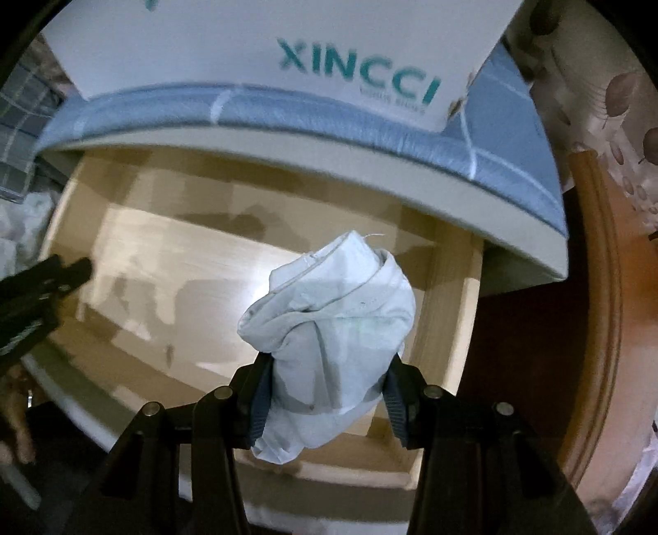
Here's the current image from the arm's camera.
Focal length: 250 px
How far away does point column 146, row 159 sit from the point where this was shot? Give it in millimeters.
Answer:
Point column 146, row 159 lies at roughly 229 millimeters from the camera.
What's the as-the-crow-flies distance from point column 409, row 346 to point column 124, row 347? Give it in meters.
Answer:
From point column 409, row 346 to point column 124, row 347 it is 0.286 meters.
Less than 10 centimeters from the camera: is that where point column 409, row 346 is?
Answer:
No.
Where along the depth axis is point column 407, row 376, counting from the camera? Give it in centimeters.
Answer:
The distance from the camera to point column 407, row 376 is 8.7 centimeters.
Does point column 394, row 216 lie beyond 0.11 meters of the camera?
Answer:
Yes.
